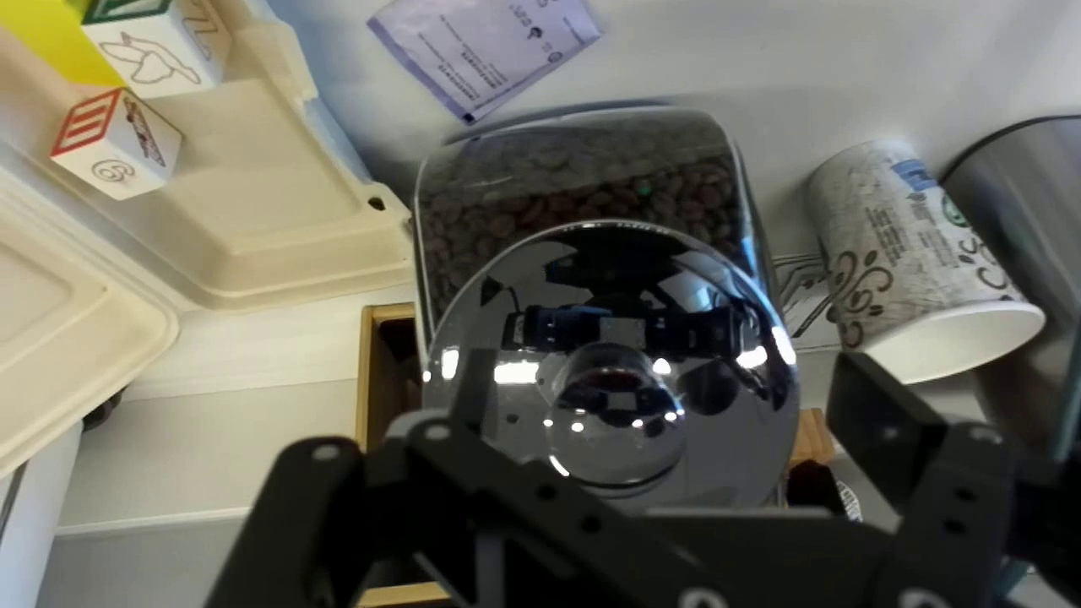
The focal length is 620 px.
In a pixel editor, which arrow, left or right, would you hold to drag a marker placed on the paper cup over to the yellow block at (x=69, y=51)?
left
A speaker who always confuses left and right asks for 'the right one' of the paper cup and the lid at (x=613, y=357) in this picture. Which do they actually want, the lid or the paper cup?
the lid
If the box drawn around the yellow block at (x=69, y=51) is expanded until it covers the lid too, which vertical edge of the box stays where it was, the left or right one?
left
